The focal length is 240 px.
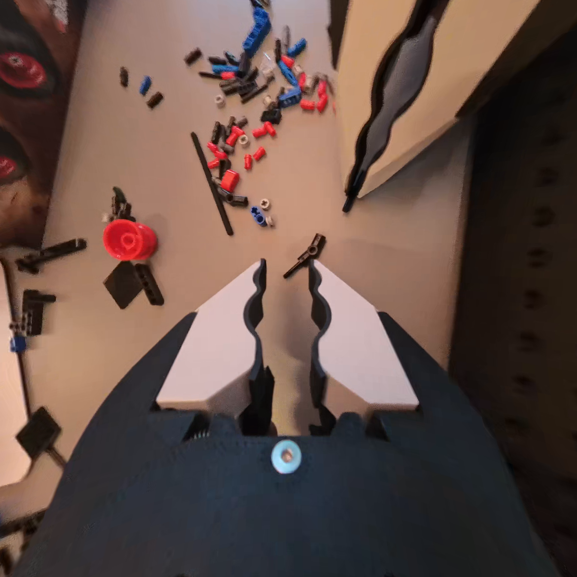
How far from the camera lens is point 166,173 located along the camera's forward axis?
208mm

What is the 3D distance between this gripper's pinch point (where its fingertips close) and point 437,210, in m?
0.100

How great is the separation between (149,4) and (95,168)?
0.159 meters

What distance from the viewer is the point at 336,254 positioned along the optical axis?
0.168 metres

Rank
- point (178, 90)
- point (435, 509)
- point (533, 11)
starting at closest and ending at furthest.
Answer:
point (435, 509), point (533, 11), point (178, 90)

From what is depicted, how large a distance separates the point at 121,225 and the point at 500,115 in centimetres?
26.0

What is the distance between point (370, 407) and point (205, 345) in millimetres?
53

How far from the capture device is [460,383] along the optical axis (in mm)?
136

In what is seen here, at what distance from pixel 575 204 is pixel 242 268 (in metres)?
0.191

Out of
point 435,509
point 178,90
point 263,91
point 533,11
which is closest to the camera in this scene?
point 435,509

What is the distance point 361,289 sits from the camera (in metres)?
0.162

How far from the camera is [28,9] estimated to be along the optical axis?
0.674 feet

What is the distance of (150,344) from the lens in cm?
20.1

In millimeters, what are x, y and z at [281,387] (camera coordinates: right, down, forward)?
(-5, 70, 172)

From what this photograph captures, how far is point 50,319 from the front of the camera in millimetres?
231

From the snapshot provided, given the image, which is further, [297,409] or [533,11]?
[297,409]

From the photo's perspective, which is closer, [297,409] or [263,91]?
[297,409]

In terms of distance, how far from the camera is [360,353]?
0.252 ft

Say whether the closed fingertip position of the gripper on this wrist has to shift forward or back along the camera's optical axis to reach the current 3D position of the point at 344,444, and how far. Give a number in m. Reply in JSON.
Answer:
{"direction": "back", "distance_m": 0.101}

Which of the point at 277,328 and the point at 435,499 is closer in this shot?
the point at 435,499

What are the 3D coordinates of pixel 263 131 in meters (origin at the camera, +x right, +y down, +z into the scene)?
(-0.019, -0.119, 0.183)

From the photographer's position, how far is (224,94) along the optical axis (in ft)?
0.653

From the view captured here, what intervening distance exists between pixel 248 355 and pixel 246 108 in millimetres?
203

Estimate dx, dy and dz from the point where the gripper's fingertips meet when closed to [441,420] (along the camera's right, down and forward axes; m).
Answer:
(0.037, 0.048, -0.093)

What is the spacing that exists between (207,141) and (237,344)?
19.1cm

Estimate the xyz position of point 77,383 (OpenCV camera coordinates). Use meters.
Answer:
(-0.191, 0.086, 0.218)

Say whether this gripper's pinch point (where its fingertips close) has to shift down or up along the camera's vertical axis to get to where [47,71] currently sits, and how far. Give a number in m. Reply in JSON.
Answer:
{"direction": "up", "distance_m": 0.184}
